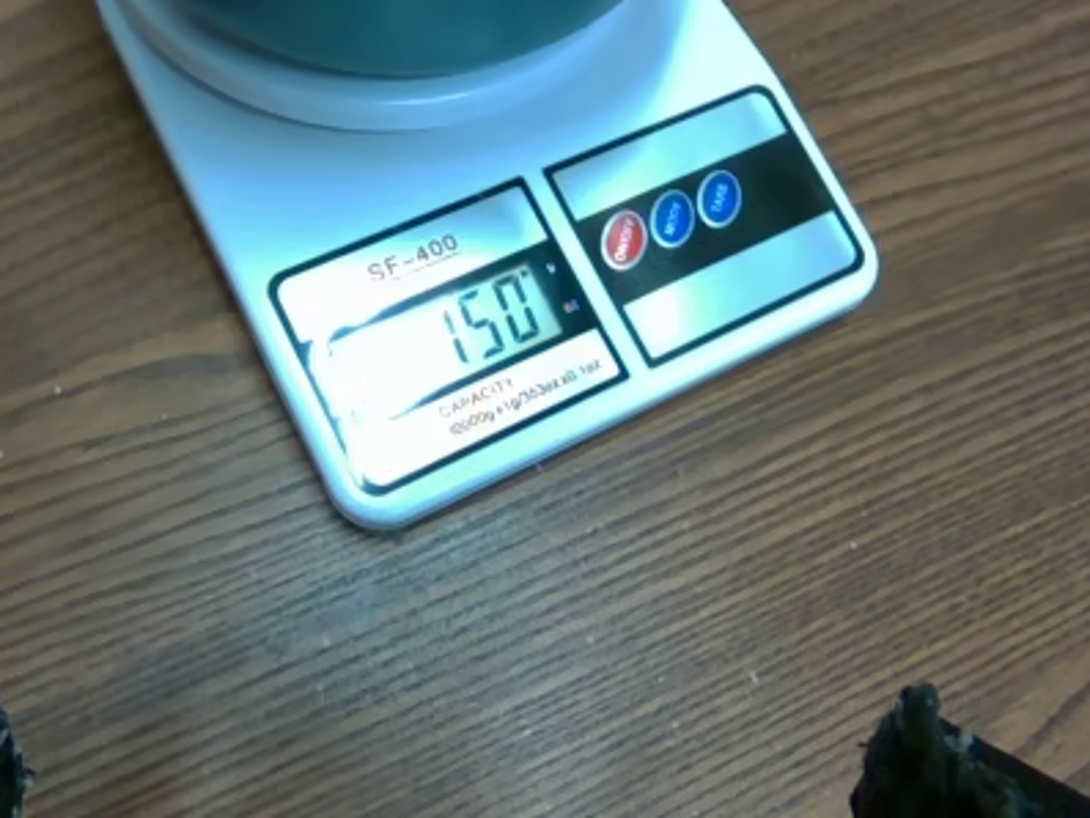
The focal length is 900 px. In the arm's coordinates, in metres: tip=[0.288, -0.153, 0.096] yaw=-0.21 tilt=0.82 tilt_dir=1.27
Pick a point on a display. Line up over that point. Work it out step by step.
Display: at (462, 333)
Where the gripper would land: (408, 759)
Gap right in the picture ≈ 0.009 m
Gap up in the picture ≈ 0.093 m
Picture right, in the arm's axes = (cos(yaw), sin(yaw)) = (cos(-0.21), sin(-0.21)) = (0.978, -0.208)
Picture up, in the arm's axes = (-sin(yaw), cos(yaw)) = (0.208, 0.978)
Move = gap right × picture right + gap up × picture up = 0.009 × (0.978, -0.208) + 0.093 × (0.208, 0.978) = (0.028, 0.089) m
Target = tip + move = (0.288, -0.153) + (0.028, 0.089) = (0.316, -0.064) m
Length of the move = √(0.028² + 0.089²) = 0.093 m
Lined up to begin with (within 0.02 m)? 0.093 ≥ 0.02, so no
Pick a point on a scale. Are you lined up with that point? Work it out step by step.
Scale: at (528, 237)
Where the gripper would land: (408, 759)
Gap right in the picture ≈ 0.024 m
Gap up in the picture ≈ 0.118 m
Picture right, in the arm's axes = (cos(yaw), sin(yaw)) = (cos(-0.21), sin(-0.21)) = (0.978, -0.208)
Picture up, in the arm's axes = (-sin(yaw), cos(yaw)) = (0.208, 0.978)
Move = gap right × picture right + gap up × picture up = 0.024 × (0.978, -0.208) + 0.118 × (0.208, 0.978) = (0.048, 0.110) m
Target = tip + move = (0.288, -0.153) + (0.048, 0.110) = (0.336, -0.043) m
Length of the move = √(0.048² + 0.110²) = 0.120 m
Lined up (within 0.02 m)? 0.120 ≥ 0.02, so no
